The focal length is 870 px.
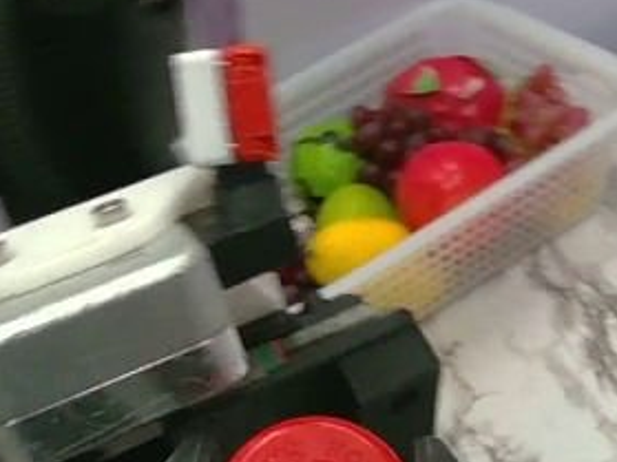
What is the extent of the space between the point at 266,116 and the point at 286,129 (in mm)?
619

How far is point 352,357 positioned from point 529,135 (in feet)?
1.540

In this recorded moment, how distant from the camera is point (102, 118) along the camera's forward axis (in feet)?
0.676

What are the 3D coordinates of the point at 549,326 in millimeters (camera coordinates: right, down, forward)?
(170, 67, 601)

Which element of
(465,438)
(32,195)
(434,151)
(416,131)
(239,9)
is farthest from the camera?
(239,9)

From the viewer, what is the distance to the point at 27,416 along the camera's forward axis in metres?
0.130

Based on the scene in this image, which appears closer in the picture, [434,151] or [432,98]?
[434,151]

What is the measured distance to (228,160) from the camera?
144 mm

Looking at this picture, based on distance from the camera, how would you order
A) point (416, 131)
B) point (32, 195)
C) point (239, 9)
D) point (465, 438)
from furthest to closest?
point (239, 9) > point (416, 131) > point (465, 438) > point (32, 195)

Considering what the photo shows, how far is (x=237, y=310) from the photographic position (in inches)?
7.22

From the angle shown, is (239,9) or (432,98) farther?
(239,9)

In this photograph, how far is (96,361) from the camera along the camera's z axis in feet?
0.430

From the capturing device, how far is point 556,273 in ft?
2.098

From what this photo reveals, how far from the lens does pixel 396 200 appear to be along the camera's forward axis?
627mm

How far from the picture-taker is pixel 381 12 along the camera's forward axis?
2.571 ft

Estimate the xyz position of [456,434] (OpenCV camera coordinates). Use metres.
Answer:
(0.097, 0.133, 0.555)

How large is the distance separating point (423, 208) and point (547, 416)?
16.3 cm

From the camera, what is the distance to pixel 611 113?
2.057ft

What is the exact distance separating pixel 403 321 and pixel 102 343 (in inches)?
3.14

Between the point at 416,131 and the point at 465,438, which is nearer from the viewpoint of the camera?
the point at 465,438

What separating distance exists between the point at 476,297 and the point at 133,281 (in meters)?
0.537

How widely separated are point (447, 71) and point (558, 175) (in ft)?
0.497

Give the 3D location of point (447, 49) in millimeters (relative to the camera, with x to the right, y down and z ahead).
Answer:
(124, -158, 787)
